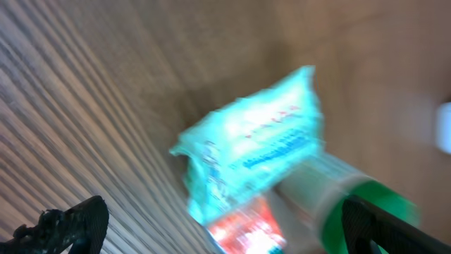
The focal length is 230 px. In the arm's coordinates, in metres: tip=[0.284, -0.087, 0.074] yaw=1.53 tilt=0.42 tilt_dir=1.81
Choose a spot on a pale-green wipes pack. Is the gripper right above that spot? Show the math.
Pale-green wipes pack: pixel (256, 137)
Spot straight below the gripper: (187, 150)
Offset right in the image ≈ 0.050 m
Offset up in the image ≈ 0.003 m
Image right, in the arm's axes = (cos(yaw), sin(yaw)) = (cos(1.53), sin(1.53)) = (0.041, 0.999)
Image up, in the arm's axes = (-sin(yaw), cos(yaw)) = (-0.999, 0.041)
Move = offset right × image right + offset up × image up = 0.050 × (0.041, 0.999) + 0.003 × (-0.999, 0.041) = (-0.001, 0.050) m
New position = tip + move = (0.284, -0.087) + (-0.001, 0.050) = (0.283, -0.037) m
Distance to move = √((-0.001)² + 0.050²) = 0.050 m
Lined up (within 0.02 m)? 0.050 ≥ 0.02, so no
